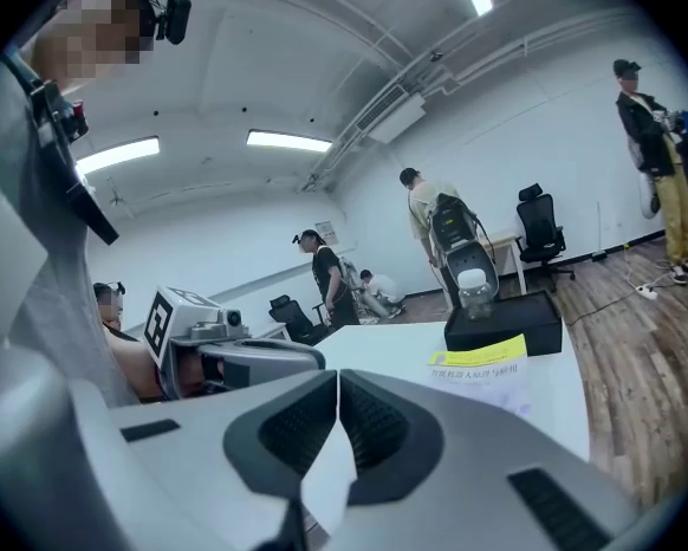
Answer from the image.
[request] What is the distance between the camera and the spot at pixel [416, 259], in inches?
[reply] Approximately 128.5 in.
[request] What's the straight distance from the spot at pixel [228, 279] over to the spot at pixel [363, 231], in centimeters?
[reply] roughly 286.1 cm
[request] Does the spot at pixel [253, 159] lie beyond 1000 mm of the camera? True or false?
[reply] true
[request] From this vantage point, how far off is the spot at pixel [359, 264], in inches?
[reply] Approximately 166.1 in.
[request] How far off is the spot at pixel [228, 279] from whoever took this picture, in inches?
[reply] Approximately 96.9 in.
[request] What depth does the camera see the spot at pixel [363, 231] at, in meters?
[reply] Estimated at 3.930 m.
